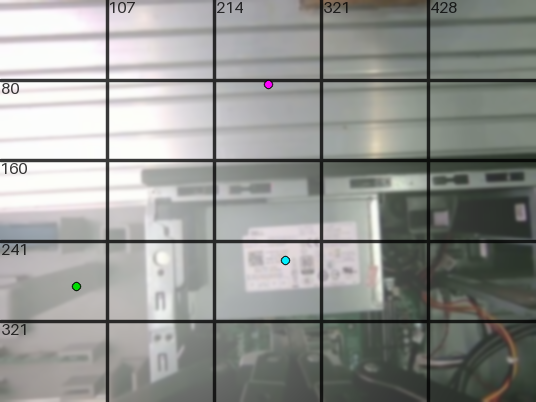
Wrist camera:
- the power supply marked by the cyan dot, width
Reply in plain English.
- A gripper closing on the power supply marked by the cyan dot needs an opening of about 7.5 centimeters.
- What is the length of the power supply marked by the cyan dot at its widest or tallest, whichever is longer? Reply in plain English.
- Measured along its longest side, the power supply marked by the cyan dot is about 11.6 centimeters.
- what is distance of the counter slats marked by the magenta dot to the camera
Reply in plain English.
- From where the picture was taken, the counter slats marked by the magenta dot is about 38.6 centimeters away.
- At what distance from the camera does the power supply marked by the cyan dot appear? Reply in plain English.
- In this image, the depth of the power supply marked by the cyan dot is roughly 22.1 centimeters.
